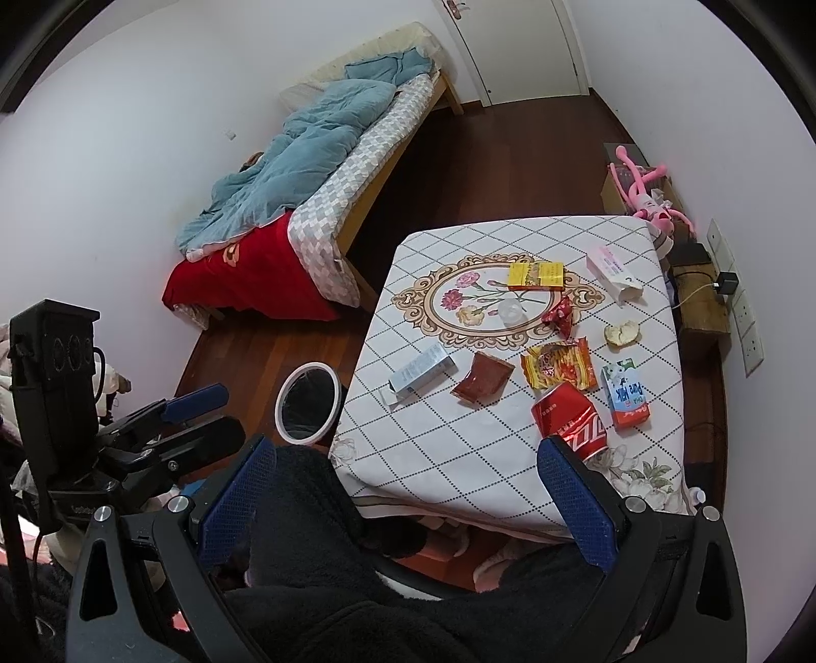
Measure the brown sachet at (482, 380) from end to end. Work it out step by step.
Physical span ≈ 7.9 cm
Opposite edges: (470, 404), (495, 357)
Span in pixels = √((495 - 470)² + (404 - 357)²) = 53 px
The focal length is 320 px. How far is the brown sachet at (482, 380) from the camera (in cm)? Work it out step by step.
Depth = focal length · physical span / span in pixels = 320 · 7.9 / 53 = 47.7 cm
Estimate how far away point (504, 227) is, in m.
0.60
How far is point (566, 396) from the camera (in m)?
0.35
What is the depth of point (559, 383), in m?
0.36
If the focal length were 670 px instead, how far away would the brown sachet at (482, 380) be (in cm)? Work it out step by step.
Depth = focal length · physical span / span in pixels = 670 · 7.9 / 53 = 99.9 cm
